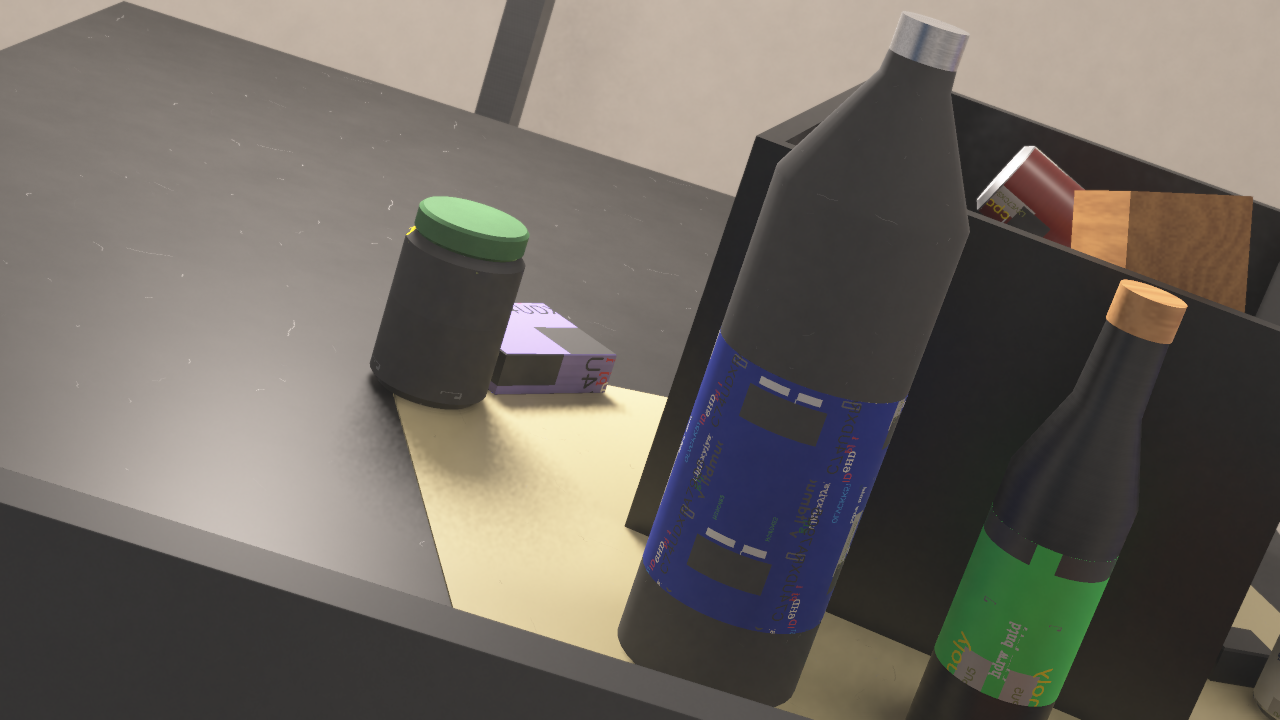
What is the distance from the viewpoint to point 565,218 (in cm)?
154.2

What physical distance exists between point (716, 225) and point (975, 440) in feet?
2.514

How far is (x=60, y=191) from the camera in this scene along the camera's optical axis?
1223mm

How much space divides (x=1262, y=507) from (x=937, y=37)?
11.58 inches

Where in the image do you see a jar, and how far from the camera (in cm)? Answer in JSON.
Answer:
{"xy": [450, 303], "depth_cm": 104.4}

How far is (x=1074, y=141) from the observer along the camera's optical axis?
4.152 feet

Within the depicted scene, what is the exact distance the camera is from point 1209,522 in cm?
90.9

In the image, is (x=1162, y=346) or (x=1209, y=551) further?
(x=1209, y=551)

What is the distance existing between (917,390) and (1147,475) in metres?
0.117

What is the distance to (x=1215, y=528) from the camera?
90.9 centimetres

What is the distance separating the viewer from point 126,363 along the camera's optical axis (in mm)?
1001

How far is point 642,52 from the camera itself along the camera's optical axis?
4062 mm

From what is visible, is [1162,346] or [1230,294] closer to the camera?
[1162,346]

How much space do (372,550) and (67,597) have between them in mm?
364

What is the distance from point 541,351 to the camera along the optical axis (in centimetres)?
113.3

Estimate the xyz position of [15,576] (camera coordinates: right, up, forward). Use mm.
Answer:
(-173, -60, 524)

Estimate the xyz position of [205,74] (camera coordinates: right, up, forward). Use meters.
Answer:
(-0.372, 0.245, 1.618)

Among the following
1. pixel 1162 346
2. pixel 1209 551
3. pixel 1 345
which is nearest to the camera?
pixel 1162 346
